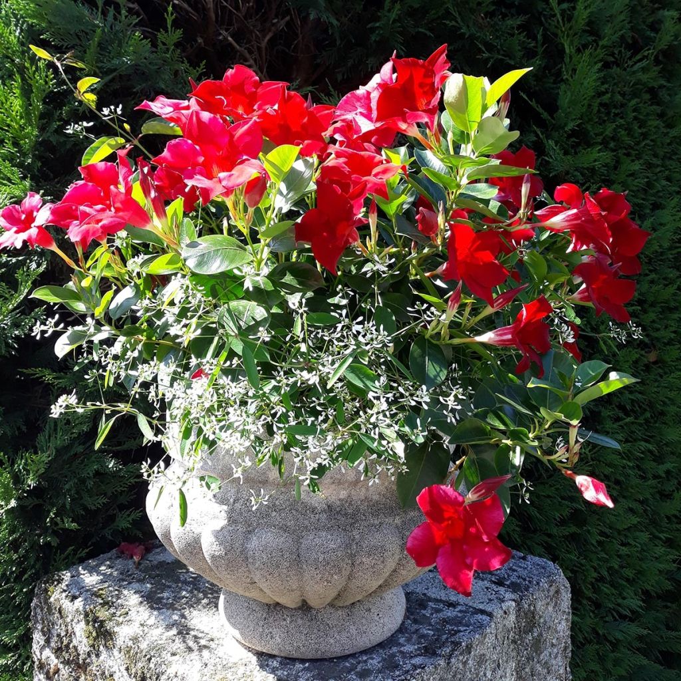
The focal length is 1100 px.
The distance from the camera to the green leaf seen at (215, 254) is 83.8 cm.
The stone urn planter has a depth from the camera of 95.6 cm.
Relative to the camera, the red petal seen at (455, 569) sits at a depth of 79.7 cm.
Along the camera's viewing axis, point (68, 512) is 131.4 cm out.
